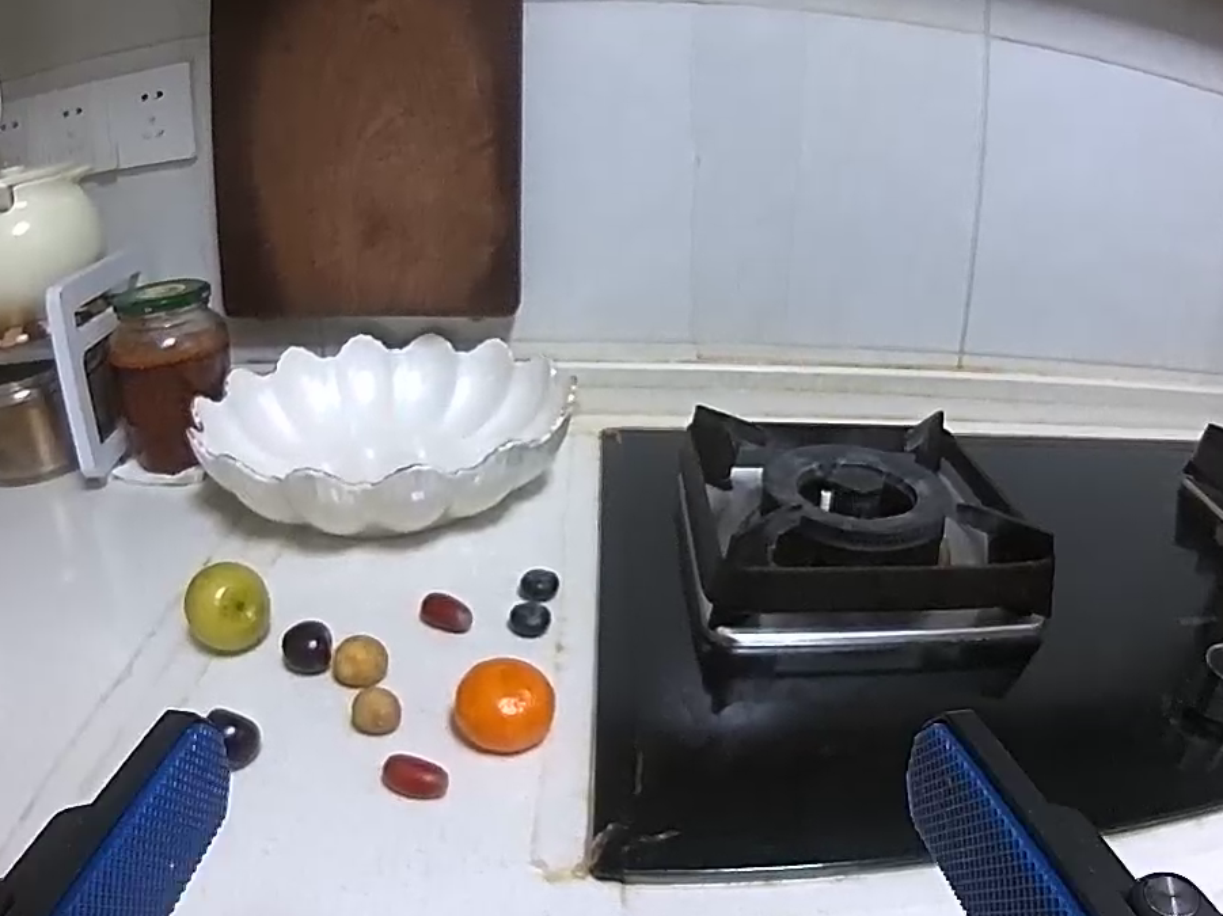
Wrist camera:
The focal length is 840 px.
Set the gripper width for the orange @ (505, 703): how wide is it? ~4.6 cm
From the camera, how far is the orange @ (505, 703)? ~35.1 cm
